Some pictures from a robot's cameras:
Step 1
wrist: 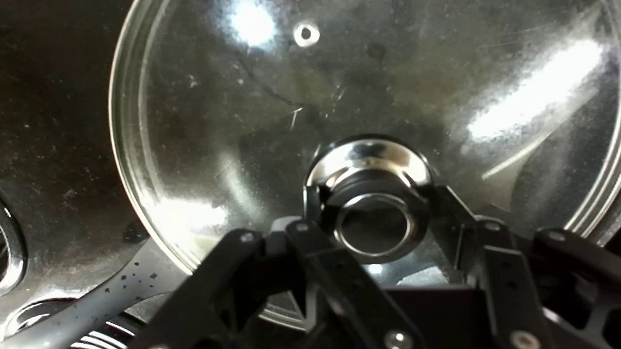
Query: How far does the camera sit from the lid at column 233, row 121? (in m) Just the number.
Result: 0.246
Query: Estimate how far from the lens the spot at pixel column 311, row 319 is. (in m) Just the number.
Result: 0.107
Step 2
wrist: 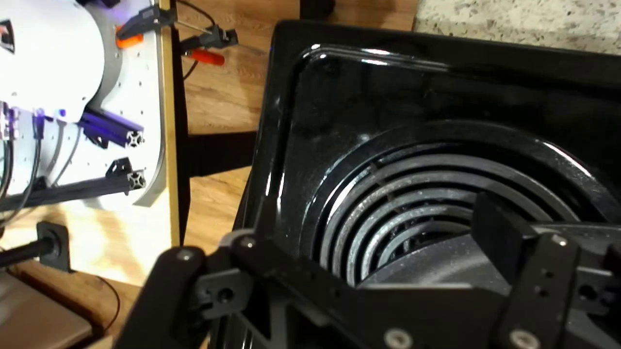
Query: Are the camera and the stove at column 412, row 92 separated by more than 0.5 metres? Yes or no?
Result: no
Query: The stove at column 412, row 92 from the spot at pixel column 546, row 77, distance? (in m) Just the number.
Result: 0.079
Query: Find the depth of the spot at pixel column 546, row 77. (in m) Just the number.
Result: 0.215
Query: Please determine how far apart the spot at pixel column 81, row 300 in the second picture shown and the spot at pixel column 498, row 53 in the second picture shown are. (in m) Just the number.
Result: 2.252
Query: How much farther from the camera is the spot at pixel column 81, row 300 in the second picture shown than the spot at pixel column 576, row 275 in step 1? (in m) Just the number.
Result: 1.772
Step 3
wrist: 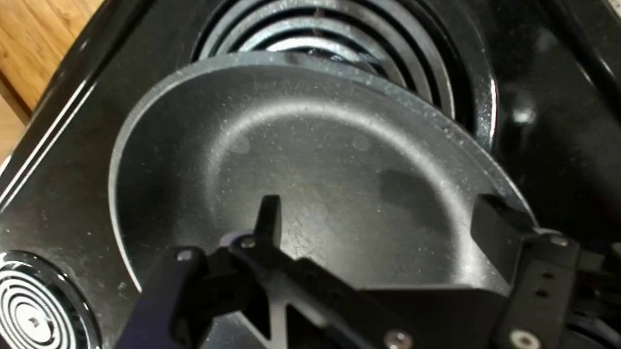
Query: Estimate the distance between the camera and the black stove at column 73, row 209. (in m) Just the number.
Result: 0.370
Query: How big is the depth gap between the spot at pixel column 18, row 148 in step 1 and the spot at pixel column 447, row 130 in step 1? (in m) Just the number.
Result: 0.072
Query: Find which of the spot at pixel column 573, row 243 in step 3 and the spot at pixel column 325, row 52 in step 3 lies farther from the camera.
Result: spot at pixel column 325, row 52 in step 3
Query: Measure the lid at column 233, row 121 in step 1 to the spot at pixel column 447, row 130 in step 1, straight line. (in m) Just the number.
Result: 0.144
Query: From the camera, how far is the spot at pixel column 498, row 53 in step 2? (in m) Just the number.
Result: 0.223
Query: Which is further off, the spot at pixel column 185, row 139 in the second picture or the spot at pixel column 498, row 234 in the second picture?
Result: spot at pixel column 185, row 139 in the second picture
